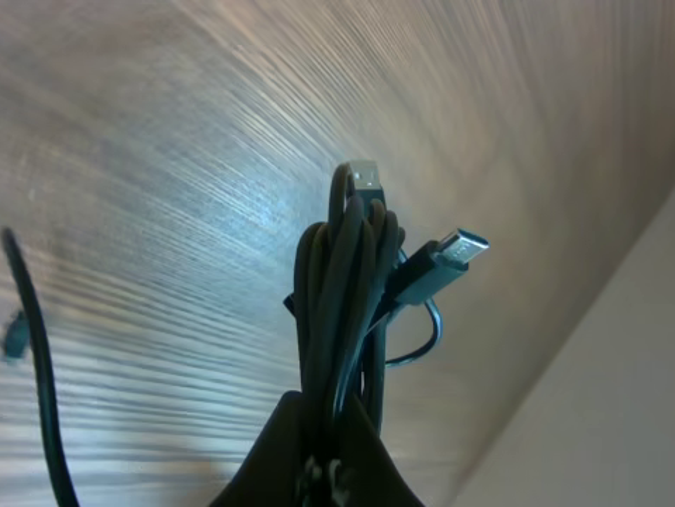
Looking through the camera, point <61, 268> is about 211 mm away.
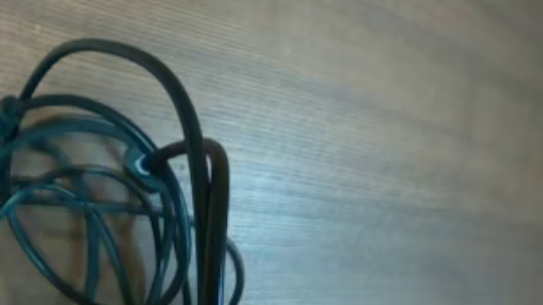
Looking through the camera, point <131, 159> is about 239 mm away.
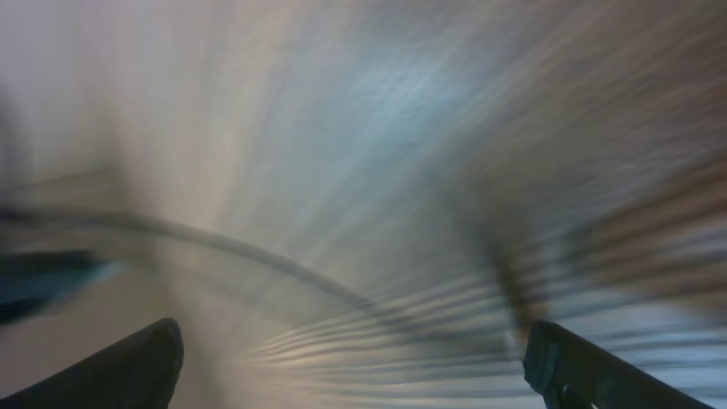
Looking through the camera, point <724, 330> is about 84 mm away.
